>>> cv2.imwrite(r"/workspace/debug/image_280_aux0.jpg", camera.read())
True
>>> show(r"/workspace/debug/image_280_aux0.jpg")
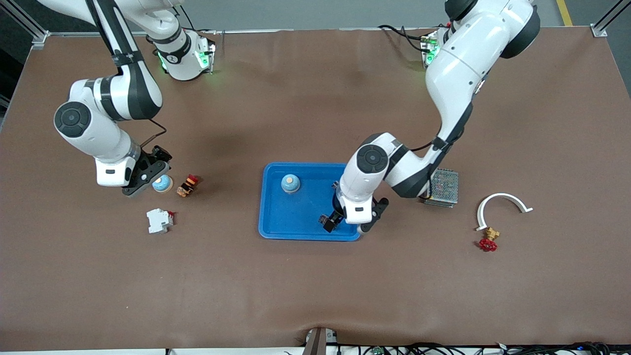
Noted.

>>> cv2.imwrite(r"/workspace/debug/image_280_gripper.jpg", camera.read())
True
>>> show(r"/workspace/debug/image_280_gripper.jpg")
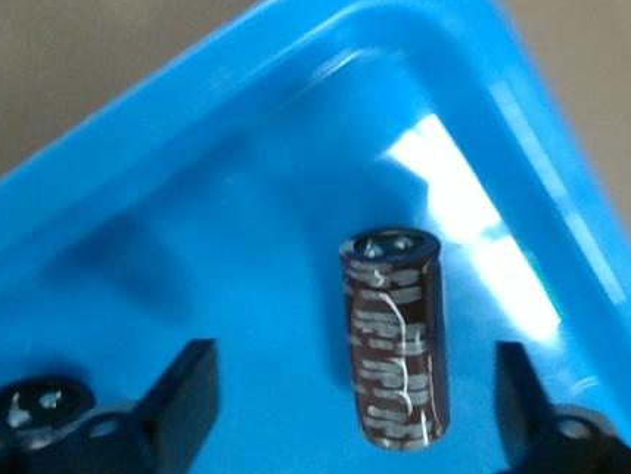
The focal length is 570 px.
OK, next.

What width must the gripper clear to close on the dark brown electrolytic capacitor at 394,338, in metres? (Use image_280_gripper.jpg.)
0.026m
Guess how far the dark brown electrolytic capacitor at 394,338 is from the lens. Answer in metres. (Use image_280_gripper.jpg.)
0.153m
